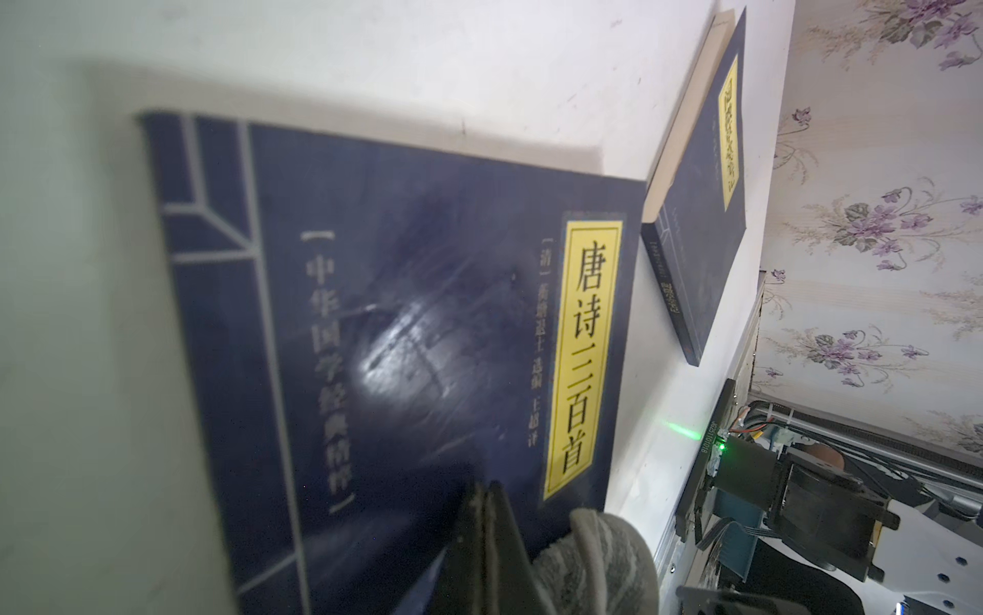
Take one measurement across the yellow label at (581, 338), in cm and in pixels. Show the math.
Actual span ≈ 9.2 cm
Edge pixels: (565, 485), (595, 220)
Span in pixels = √((595 − 565)² + (485 − 220)²) = 267 px
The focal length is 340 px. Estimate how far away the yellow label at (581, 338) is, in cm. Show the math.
Distance = focal length × actual span ÷ span in pixels = 340 × 9.2 ÷ 267 = 11.7 cm
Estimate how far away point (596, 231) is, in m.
0.110
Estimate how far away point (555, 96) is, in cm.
9.4
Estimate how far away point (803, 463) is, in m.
0.382
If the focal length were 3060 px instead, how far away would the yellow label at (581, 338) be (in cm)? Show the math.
Distance = focal length × actual span ÷ span in pixels = 3060 × 9.2 ÷ 267 = 105.4 cm
